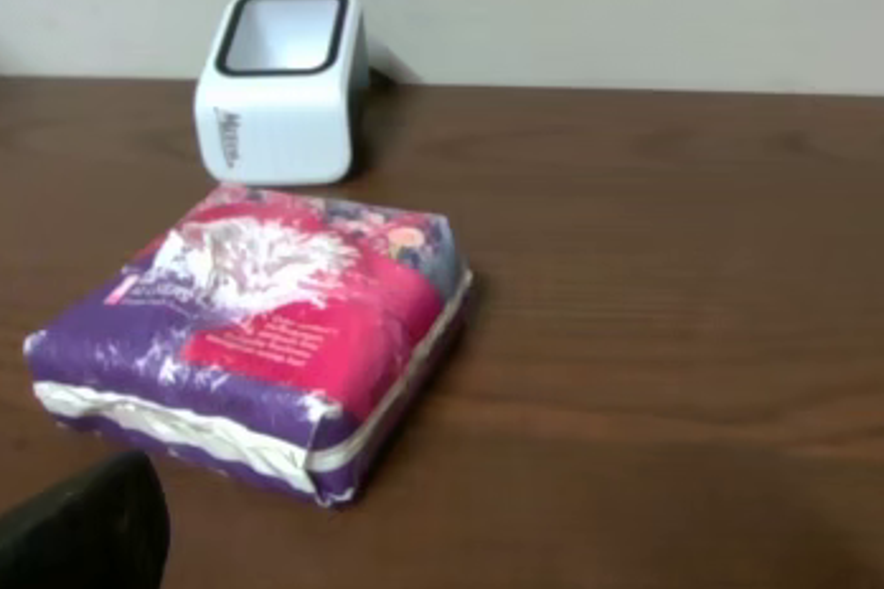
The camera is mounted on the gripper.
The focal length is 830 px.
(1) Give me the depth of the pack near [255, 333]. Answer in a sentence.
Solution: In camera coordinates, the pack near [255, 333] has a depth of 28.5 cm.
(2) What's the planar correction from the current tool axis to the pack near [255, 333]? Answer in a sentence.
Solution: The sideways and vertical offset from the gripper's axis to the pack near [255, 333] is 10.8 cm to the left and 8.5 cm down.
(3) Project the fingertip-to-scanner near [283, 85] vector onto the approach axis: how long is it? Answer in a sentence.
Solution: Along where the gripper points, the separation between its tips and the scanner near [283, 85] is 37.5 cm.
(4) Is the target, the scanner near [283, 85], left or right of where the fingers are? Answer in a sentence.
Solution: To center on the scanner near [283, 85], the arm must translate left.
